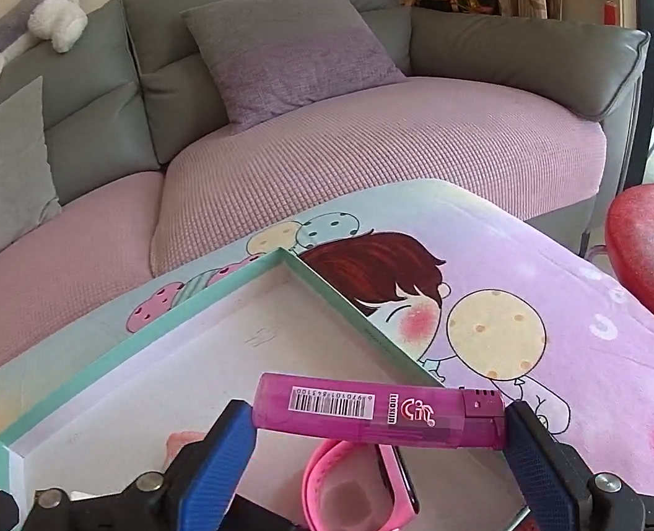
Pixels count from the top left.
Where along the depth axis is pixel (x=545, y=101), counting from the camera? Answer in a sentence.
The range from the camera to pixel (x=545, y=101) is 59.2 centimetres.
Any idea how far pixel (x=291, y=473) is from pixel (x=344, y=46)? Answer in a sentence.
Pixel (x=344, y=46) lies at a distance from pixel (x=291, y=473) of about 82.7 centimetres.
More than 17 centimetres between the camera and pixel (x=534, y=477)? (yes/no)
No.
